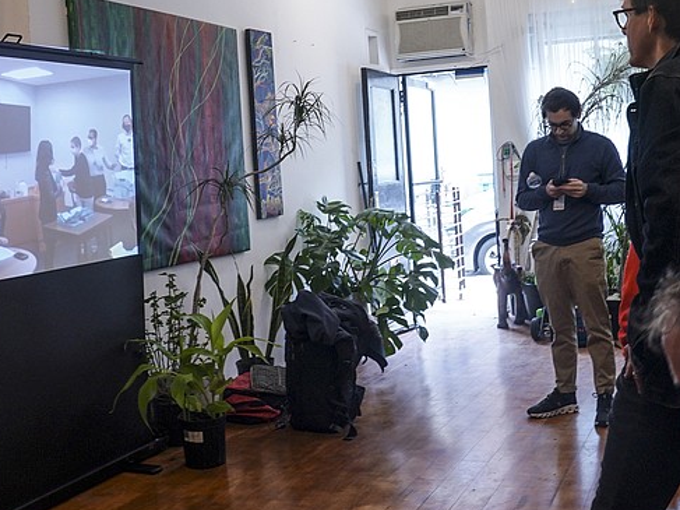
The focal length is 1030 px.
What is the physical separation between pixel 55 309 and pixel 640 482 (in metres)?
2.52

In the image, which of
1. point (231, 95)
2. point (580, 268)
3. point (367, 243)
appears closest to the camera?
point (580, 268)

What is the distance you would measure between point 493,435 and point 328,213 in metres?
2.45

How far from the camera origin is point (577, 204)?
4.80 metres

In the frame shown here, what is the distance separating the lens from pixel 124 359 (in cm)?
434

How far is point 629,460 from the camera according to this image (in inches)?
80.3

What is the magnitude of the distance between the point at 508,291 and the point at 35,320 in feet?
14.8

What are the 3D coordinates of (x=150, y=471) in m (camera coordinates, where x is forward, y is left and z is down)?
(4.35, 0.81, 0.92)

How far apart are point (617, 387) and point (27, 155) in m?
2.46

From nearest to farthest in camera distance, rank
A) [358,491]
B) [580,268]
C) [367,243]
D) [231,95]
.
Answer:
1. [358,491]
2. [580,268]
3. [231,95]
4. [367,243]

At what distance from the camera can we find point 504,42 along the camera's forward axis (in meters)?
8.17

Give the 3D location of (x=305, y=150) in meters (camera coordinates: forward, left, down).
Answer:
(6.91, 0.24, -0.70)

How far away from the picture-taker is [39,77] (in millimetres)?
3832

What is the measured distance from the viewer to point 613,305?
6.59m

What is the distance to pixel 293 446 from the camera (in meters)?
4.73

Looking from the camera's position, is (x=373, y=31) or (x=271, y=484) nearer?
(x=271, y=484)

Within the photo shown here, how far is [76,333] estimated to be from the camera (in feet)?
13.2

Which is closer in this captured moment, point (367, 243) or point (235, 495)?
point (235, 495)

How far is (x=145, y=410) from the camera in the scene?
13.7 ft

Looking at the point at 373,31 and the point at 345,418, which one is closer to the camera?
the point at 345,418

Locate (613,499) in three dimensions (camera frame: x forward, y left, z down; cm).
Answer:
(205, -54, 49)

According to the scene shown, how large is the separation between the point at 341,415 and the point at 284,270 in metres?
1.37

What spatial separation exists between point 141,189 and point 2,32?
40.3 inches
